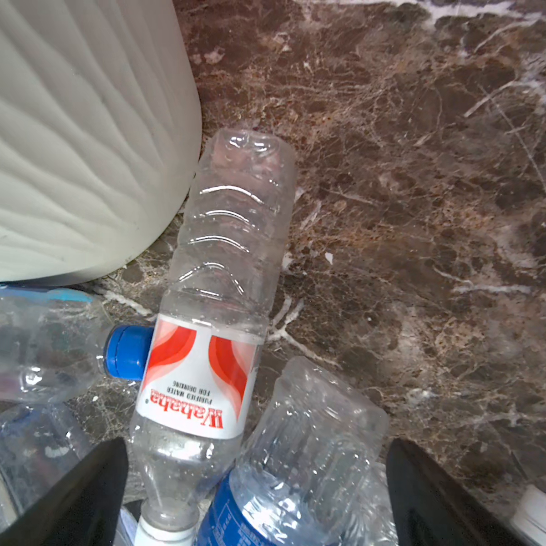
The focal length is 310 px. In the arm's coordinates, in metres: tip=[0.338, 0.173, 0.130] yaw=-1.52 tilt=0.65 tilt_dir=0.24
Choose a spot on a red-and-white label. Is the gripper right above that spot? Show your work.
Red-and-white label: pixel (199, 374)
Where the gripper would land: (268, 408)
Offset right in the image ≈ -0.034 m
Offset up in the image ≈ 0.018 m
Image right, in the arm's axes = (cos(yaw), sin(yaw)) = (cos(-1.52), sin(-1.52)) = (0.051, -0.999)
Image up, in the arm's axes = (-sin(yaw), cos(yaw)) = (0.999, 0.051)
Move = offset right · image right + offset up · image up = -0.034 · (0.051, -0.999) + 0.018 · (0.999, 0.051) = (0.016, 0.035) m
New position = tip + move = (0.338, 0.173) + (0.016, 0.035) = (0.354, 0.208) m
Length of the move = √(0.016² + 0.035²) = 0.038 m
Lined up (within 0.02 m)? 0.038 ≥ 0.02, so no
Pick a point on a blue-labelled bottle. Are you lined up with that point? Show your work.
Blue-labelled bottle: pixel (293, 472)
Where the gripper would land: (268, 408)
Offset right in the image ≈ 0.012 m
Offset up in the image ≈ -0.026 m
Image right, in the arm's axes = (cos(yaw), sin(yaw)) = (cos(-1.52), sin(-1.52)) = (0.051, -0.999)
Image up, in the arm's axes = (-sin(yaw), cos(yaw)) = (0.999, 0.051)
Move = offset right · image right + offset up · image up = 0.012 · (0.051, -0.999) + (-0.026) · (0.999, 0.051) = (-0.025, -0.013) m
New position = tip + move = (0.338, 0.173) + (-0.025, -0.013) = (0.313, 0.160) m
Length of the move = √((-0.025)² + (-0.013)²) = 0.028 m
Lined up (within 0.02 m)? 0.028 ≥ 0.02, so no
